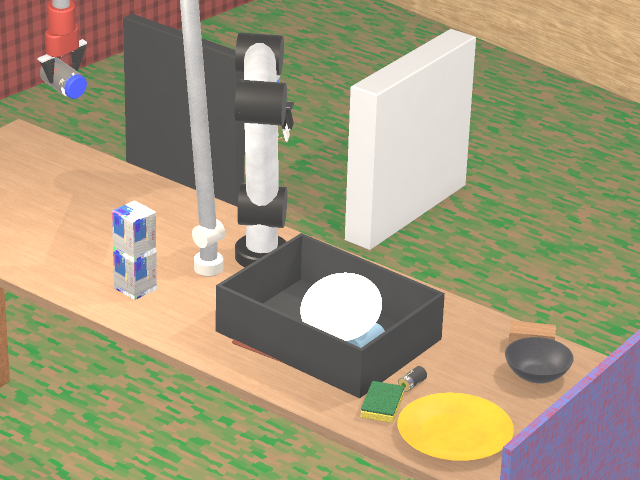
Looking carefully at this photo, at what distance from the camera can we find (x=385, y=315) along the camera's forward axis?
183.26 inches

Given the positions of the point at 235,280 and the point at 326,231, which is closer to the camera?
the point at 235,280

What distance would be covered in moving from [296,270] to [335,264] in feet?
0.361

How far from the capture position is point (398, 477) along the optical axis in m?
5.431

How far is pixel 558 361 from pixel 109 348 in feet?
5.946

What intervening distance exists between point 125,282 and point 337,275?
19.79 inches

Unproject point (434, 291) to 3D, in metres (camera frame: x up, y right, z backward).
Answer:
(-0.113, 0.250, -4.531)

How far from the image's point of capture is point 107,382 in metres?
5.771

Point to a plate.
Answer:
[342, 305]

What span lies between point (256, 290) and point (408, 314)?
34.5 centimetres

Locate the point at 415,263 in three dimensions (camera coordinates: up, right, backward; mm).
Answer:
(-72, 293, -6370)

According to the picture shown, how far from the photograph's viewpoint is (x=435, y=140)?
21.444 ft

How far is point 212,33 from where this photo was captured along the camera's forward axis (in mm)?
7769

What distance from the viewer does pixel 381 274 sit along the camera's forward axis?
4.612 metres

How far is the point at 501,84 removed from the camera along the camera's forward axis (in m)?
7.462

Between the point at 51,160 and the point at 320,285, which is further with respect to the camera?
the point at 51,160

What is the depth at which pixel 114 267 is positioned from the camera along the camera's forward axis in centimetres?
469.9

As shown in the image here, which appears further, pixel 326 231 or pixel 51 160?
pixel 326 231
